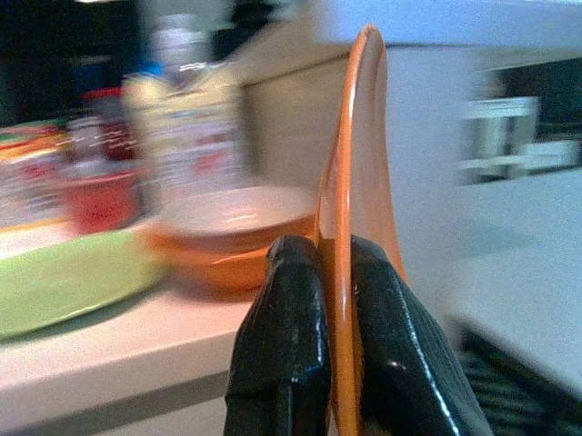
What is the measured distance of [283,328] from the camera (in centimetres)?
6.1

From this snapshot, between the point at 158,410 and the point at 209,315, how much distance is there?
8.0cm

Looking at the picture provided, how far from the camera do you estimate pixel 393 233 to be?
7.21 inches

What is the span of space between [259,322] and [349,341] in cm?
1.6

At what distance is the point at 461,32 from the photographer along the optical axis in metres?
0.269

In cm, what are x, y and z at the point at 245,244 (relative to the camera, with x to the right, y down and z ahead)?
(-4.0, 2.2, 30.1)

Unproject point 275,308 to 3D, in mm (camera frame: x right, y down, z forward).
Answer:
(-3, 16, 64)

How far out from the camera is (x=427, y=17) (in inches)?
10.06

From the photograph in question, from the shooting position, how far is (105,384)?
269mm

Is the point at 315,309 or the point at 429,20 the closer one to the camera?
the point at 315,309

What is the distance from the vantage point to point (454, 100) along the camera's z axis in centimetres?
30.0

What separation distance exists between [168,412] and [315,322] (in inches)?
11.28

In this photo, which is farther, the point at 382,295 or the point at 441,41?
the point at 441,41

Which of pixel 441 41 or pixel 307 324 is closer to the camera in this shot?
pixel 307 324

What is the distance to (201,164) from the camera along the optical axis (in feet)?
1.775

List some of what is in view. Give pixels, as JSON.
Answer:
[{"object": "orange bowl", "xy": [227, 232]}]

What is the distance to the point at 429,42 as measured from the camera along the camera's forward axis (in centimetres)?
26.6

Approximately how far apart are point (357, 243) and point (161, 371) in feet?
0.837
